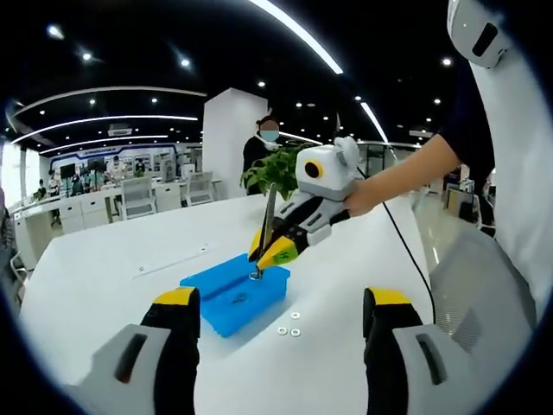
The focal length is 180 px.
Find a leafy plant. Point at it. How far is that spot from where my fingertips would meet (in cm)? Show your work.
Where the fingertips would meet: pixel (285, 294), depth ≈ 11.6 cm
Leafy plant: pixel (277, 168), depth ≈ 76.3 cm
Forward = object depth - fingertip depth = 76.3 - 11.6 = 64.7 cm
Right of the fingertips ≈ -1.4 cm
Down from the fingertips ≈ -23.1 cm
Straight-line distance = √(forward² + right² + down²) = √(64.7² + (-1.4)² + (-23.1)²) = 68.7 cm
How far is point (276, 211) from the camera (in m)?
0.259
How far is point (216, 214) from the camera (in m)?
0.872
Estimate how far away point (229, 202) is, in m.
1.167
